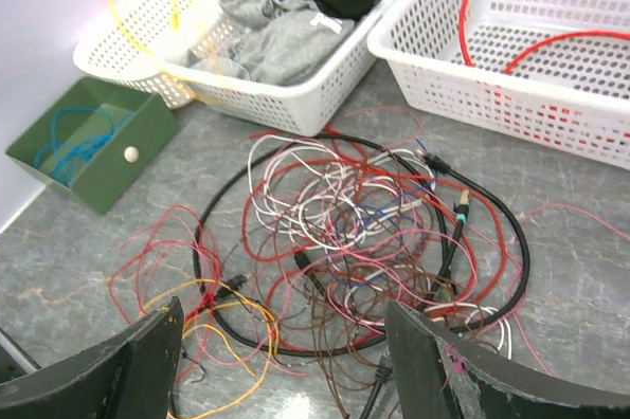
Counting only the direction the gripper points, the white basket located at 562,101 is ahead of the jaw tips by 24.4 centimeters.
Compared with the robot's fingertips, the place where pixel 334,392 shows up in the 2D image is lower.
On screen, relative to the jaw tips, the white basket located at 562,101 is higher.
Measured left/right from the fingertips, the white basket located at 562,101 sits 23.6 centimeters to the right.
